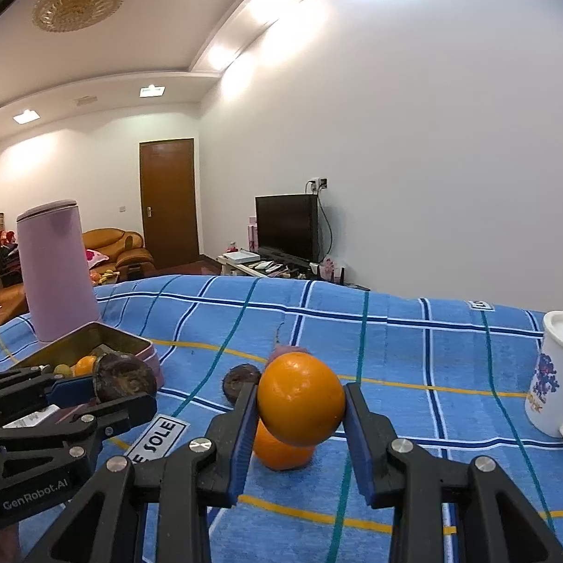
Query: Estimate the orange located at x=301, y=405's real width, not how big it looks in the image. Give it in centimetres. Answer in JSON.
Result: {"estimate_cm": 3.7}
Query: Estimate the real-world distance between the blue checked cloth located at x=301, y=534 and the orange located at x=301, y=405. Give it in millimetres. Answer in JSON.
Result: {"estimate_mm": 106}
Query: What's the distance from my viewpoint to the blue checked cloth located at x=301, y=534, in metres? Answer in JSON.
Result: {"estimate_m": 0.135}
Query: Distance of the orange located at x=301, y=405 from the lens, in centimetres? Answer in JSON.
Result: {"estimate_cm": 9.9}
